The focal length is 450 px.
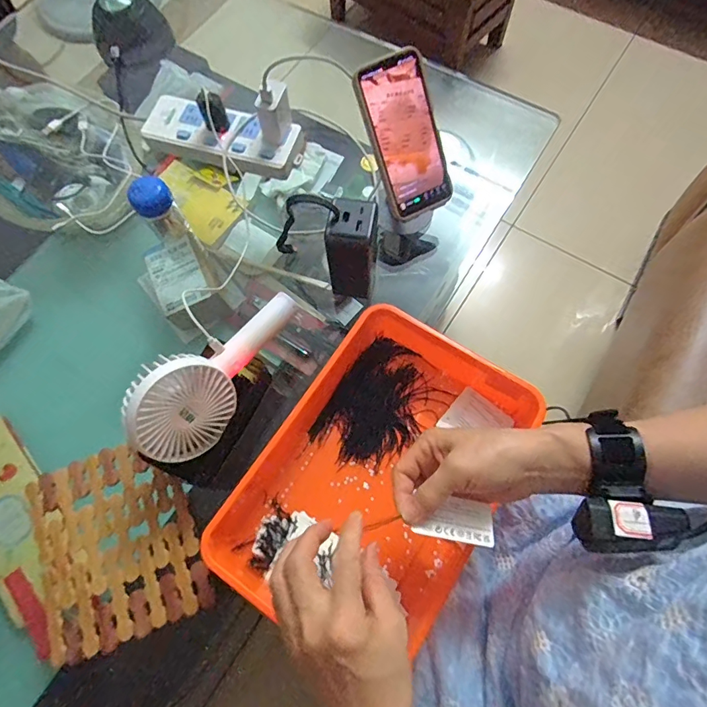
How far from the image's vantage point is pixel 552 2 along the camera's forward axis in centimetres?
147.4

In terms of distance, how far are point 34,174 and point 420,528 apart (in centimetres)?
87.7

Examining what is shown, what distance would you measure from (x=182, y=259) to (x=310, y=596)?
571 millimetres

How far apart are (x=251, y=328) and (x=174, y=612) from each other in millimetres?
298

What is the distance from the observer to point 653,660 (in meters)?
0.24

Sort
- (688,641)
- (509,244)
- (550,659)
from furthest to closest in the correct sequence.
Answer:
(509,244) > (550,659) > (688,641)

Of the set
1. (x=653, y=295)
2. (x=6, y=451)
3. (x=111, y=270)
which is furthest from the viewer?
(x=653, y=295)

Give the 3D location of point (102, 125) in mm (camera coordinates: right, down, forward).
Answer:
(-456, -416, 812)

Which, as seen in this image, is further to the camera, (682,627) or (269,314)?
(269,314)

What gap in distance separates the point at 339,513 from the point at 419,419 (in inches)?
5.33

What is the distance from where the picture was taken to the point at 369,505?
1.565ft

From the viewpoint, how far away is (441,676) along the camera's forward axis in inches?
16.18

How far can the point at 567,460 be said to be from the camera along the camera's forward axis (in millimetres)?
332

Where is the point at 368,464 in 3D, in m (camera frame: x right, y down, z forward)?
(0.016, 0.122, 0.493)

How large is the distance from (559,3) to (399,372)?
1671 mm

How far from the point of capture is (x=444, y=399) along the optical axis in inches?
20.15

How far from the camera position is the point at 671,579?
0.29 metres

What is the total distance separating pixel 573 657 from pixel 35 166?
101.2cm

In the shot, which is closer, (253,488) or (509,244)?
(253,488)

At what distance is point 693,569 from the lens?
27.7 cm

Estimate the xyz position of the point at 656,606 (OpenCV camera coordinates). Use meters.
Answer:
(0.194, 0.163, 0.286)

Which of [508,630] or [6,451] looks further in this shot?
[6,451]

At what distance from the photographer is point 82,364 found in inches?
29.54
